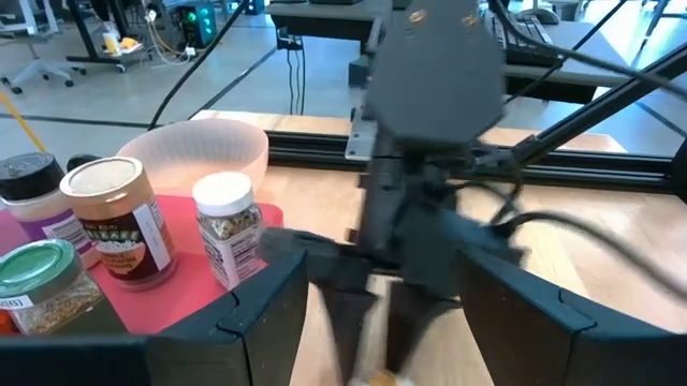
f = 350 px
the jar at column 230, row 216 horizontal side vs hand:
left
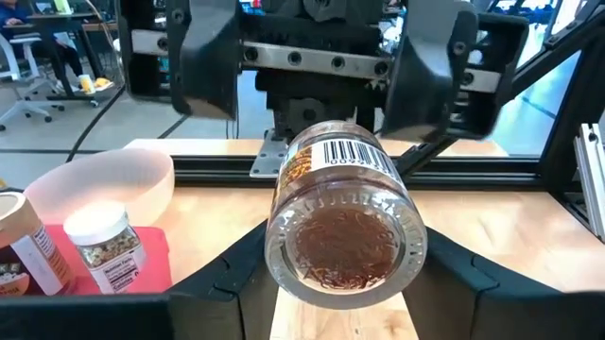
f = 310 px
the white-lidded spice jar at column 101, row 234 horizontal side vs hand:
left
